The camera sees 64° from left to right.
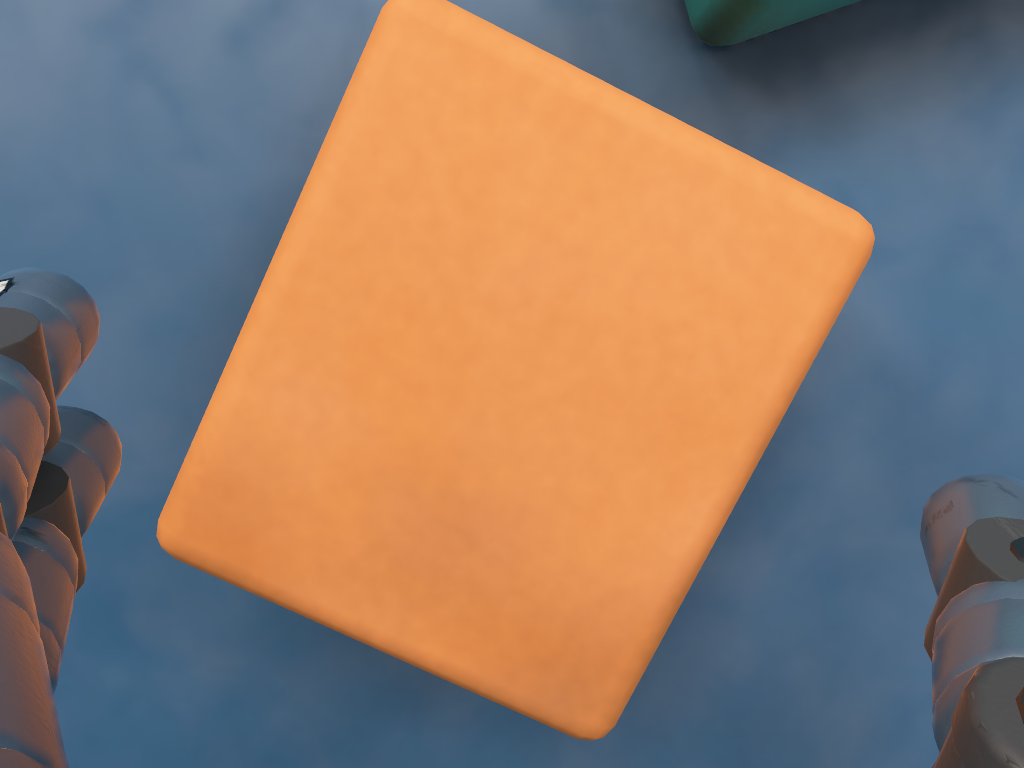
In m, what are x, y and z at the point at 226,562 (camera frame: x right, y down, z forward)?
(-0.065, 0.041, 0.184)

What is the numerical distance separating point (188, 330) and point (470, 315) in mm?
132

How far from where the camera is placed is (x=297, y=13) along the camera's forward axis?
252 mm

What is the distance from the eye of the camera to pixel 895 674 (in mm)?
286

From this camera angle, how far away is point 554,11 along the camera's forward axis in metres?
0.252

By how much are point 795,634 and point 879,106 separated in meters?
0.178

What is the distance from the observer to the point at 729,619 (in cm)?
28.2

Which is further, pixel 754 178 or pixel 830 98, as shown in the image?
pixel 830 98

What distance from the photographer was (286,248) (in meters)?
0.175

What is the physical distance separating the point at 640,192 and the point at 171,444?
183 millimetres

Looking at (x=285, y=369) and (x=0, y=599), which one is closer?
(x=0, y=599)

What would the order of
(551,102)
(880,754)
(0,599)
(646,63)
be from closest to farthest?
(0,599), (551,102), (646,63), (880,754)

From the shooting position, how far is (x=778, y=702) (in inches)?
11.30

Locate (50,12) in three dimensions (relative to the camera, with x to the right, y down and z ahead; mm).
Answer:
(-143, -115, 251)

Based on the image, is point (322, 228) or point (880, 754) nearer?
point (322, 228)

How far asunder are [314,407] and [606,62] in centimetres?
14.9

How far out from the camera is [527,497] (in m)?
0.182

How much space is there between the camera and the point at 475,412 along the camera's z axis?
179mm

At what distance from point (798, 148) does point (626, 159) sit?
0.372ft

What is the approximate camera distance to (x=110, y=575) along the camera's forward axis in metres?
0.279

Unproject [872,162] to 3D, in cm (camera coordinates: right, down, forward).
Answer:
(11.5, -7.1, 25.9)

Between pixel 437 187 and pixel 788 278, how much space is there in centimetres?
7.8

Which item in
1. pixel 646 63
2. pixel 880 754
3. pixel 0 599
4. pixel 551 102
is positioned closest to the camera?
pixel 0 599
